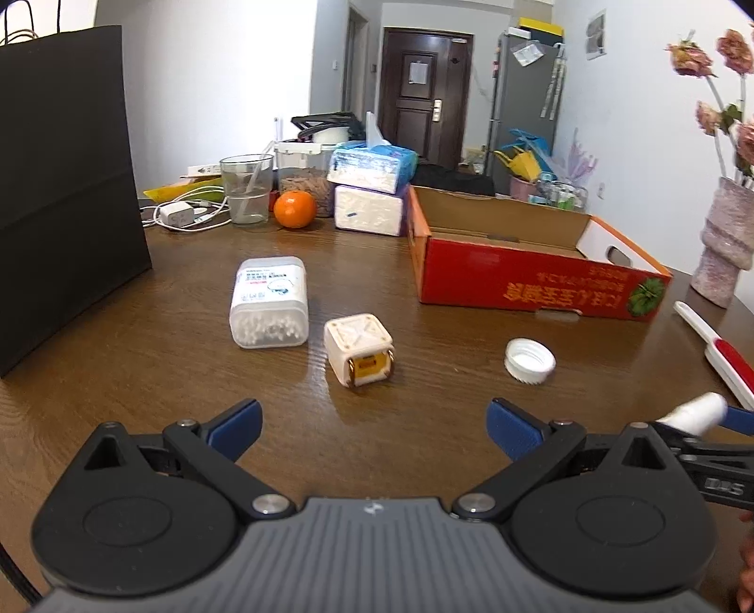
In the real scene, the small cream cube seen at column 357, row 343 and the orange seen at column 294, row 207 are separated by 13 inches, point to point.
The physical width of the small cream cube seen at column 357, row 343 comes out to 2 inches.
Comparing the small cream cube seen at column 357, row 343 and the orange seen at column 294, row 207, the more distant object is the orange.
